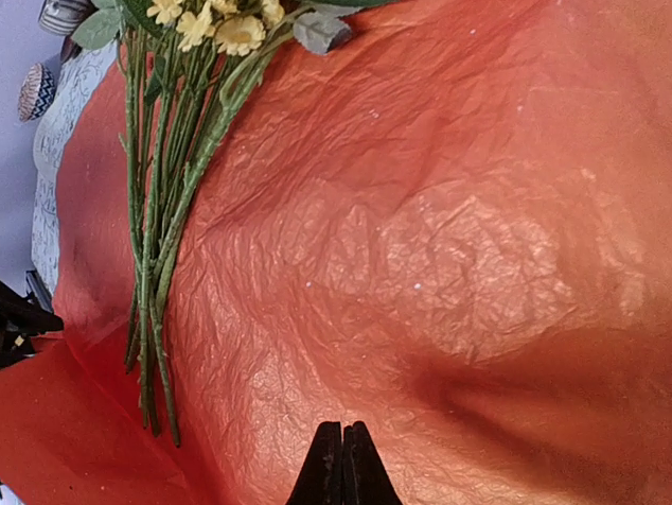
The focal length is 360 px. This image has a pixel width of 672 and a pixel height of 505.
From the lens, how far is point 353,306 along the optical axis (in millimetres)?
118

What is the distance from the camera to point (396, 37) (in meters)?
0.12

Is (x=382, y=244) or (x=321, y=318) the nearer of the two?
(x=382, y=244)

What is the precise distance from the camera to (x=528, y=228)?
7.8cm

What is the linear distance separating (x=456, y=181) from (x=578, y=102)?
0.04 m

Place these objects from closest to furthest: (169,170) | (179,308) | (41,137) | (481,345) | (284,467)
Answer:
1. (481,345)
2. (284,467)
3. (169,170)
4. (179,308)
5. (41,137)

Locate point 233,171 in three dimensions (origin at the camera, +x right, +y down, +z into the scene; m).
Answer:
(-0.051, -0.040, 0.171)

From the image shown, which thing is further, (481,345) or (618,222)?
(481,345)

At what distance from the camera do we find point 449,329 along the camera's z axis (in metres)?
0.10

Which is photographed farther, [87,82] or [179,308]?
[87,82]

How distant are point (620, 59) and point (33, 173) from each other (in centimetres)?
82.7

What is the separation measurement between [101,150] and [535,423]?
38.2 cm

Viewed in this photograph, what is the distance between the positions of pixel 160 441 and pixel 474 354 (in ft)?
0.81

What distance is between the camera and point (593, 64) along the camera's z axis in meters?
0.07

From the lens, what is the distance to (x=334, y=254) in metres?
0.12

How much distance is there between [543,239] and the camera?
2.99 inches

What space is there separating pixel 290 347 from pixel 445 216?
3.42 inches

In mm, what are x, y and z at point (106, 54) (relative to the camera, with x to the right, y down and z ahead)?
(-270, -232, 321)

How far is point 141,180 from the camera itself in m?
0.20

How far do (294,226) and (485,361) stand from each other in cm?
8.1

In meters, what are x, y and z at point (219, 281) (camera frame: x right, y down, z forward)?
(-0.058, 0.014, 0.173)

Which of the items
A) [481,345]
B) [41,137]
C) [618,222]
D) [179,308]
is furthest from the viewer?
[41,137]

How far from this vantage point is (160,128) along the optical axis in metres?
0.18
